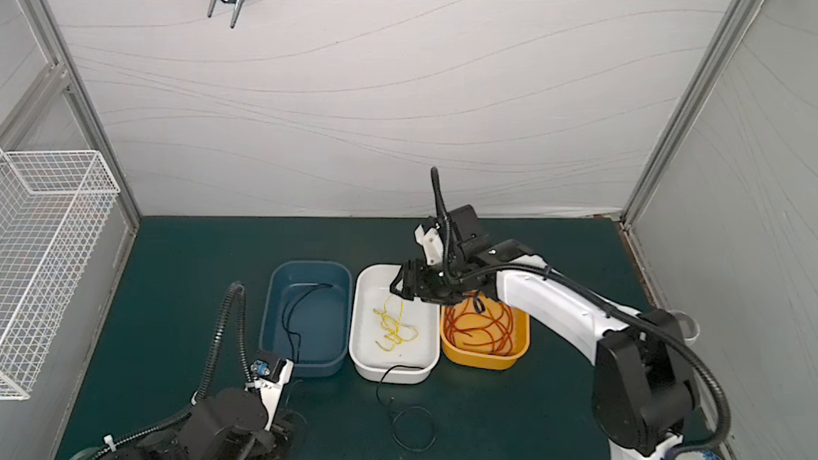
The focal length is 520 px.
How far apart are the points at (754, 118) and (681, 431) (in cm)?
63.8
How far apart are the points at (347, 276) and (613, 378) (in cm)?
60.8
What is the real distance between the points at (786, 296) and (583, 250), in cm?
45.2
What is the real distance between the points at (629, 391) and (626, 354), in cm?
3.8
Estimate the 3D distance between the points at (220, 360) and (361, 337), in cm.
55.5
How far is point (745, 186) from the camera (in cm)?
91.0
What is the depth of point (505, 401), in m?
0.959
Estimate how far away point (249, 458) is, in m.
0.526
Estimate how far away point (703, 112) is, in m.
1.029
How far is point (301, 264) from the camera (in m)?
1.058
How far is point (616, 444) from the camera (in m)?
0.558
